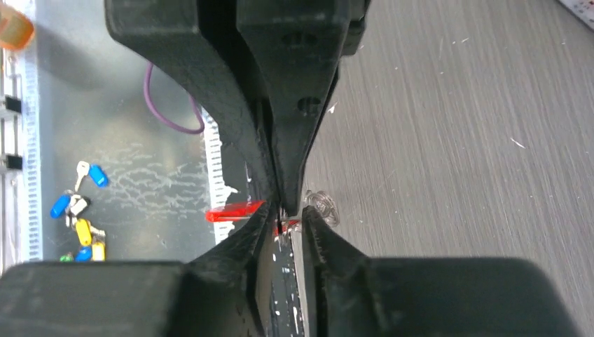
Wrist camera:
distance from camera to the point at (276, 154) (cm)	12
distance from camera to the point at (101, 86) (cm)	58
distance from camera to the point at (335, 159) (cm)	50
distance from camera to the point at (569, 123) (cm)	46
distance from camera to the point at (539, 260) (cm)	44
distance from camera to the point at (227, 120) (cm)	11
